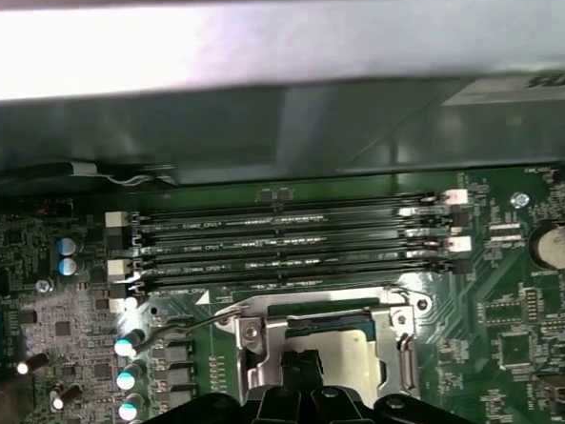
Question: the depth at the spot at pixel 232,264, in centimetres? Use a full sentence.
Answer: Measured from the camera, the spot at pixel 232,264 is 17.7cm away.

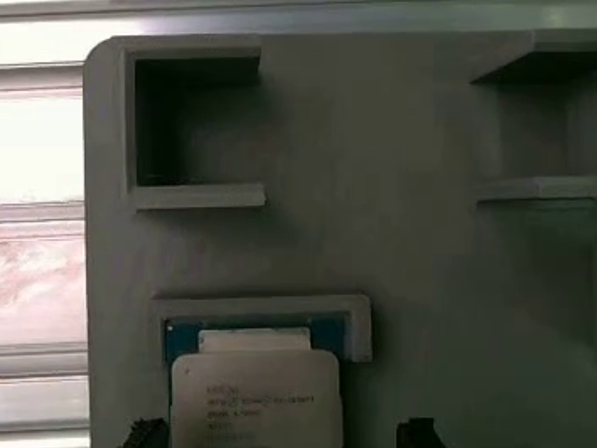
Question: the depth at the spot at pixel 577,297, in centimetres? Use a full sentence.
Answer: Measured from the camera, the spot at pixel 577,297 is 19.5cm away.

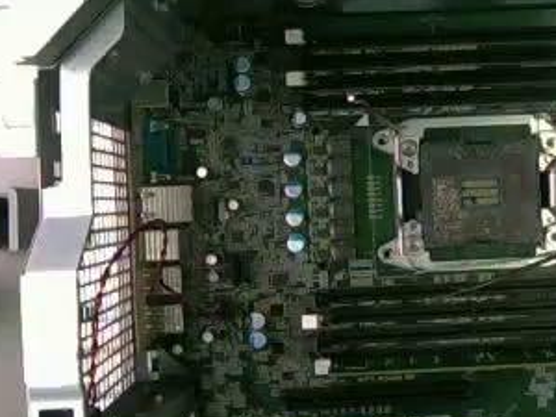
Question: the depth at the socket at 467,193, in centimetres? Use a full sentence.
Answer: Measured from the camera, the socket at 467,193 is 35.6cm away.

